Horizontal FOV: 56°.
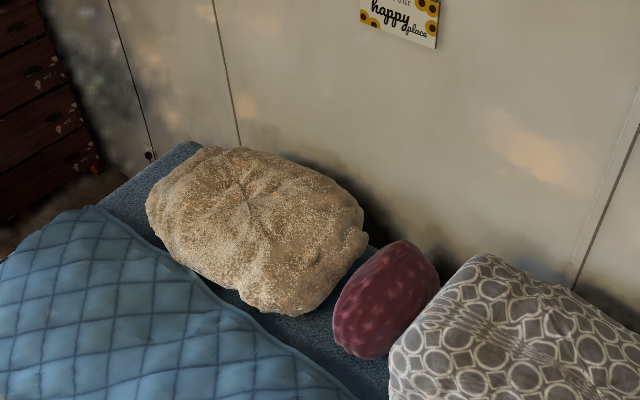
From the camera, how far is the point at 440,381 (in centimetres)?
120.7

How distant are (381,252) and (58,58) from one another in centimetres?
198.4

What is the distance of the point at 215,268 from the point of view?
1613 mm

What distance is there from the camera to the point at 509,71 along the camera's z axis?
1.252 metres

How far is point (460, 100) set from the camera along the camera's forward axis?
4.545 ft

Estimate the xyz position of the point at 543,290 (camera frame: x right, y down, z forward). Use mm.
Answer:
(486, 197, 1310)

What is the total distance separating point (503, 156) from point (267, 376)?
2.479ft

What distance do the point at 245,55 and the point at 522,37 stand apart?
92.5 cm

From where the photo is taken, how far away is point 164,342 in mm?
1566

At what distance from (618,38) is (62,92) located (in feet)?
8.234

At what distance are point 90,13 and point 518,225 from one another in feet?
6.091

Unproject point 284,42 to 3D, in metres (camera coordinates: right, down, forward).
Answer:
(-0.100, -0.442, 1.690)

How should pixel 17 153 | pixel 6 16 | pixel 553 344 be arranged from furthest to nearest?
pixel 17 153
pixel 6 16
pixel 553 344

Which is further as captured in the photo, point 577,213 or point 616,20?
point 577,213

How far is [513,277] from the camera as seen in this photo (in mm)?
1348

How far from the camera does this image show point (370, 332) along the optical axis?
1.469 metres

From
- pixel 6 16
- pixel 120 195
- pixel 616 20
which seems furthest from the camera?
pixel 6 16

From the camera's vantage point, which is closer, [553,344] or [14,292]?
[553,344]

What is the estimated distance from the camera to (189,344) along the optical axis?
5.048 ft

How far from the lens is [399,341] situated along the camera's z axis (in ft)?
4.295

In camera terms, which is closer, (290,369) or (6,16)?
(290,369)

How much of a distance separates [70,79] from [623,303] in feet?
8.625

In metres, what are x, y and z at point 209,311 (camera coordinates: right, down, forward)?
(-0.300, 0.303, 1.638)
